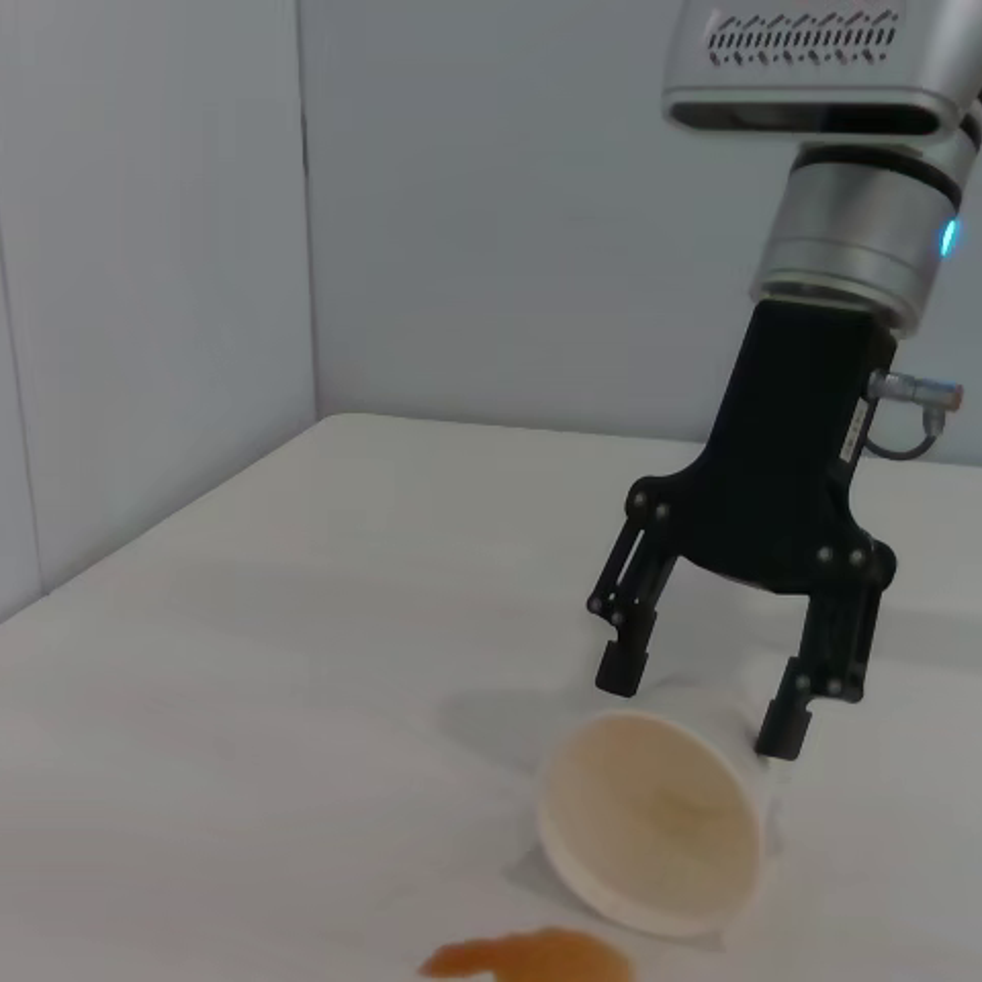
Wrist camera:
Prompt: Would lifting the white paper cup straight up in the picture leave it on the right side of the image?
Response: yes

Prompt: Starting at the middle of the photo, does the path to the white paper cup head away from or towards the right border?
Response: towards

